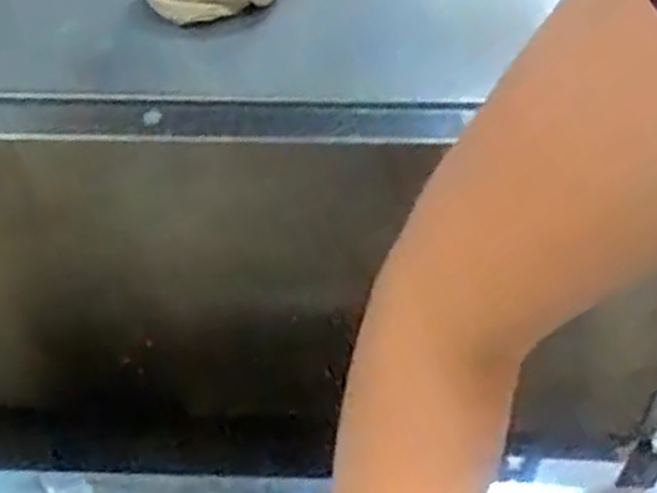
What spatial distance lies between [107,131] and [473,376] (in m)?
0.208

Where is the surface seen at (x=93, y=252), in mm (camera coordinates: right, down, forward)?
(-172, 4, 659)

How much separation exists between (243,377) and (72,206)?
0.774 feet

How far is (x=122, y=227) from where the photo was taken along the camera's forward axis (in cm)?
65.4

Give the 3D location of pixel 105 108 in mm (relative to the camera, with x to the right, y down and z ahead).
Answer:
(-108, -66, 432)

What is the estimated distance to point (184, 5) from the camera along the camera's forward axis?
45.1cm

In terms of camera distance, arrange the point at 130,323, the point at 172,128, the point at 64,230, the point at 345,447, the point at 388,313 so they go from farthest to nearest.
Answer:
1. the point at 130,323
2. the point at 64,230
3. the point at 172,128
4. the point at 345,447
5. the point at 388,313

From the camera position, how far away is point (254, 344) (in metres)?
0.773

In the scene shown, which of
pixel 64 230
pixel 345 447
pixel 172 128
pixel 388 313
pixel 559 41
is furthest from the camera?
pixel 64 230

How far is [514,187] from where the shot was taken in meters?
0.311

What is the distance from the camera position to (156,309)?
2.362ft

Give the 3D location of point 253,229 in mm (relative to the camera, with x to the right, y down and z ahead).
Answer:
(-60, -13, 716)

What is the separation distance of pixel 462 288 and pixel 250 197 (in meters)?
0.388

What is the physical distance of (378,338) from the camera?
34.4 cm

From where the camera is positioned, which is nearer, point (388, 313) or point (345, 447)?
point (388, 313)

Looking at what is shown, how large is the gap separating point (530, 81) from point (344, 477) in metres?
0.182

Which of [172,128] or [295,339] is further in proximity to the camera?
[295,339]

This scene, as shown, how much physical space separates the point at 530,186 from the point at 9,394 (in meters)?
0.553

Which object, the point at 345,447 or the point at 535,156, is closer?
the point at 535,156

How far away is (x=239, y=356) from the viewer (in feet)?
2.527

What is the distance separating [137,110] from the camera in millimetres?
432

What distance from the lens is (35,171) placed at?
59.0 cm

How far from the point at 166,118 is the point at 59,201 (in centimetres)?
21.7
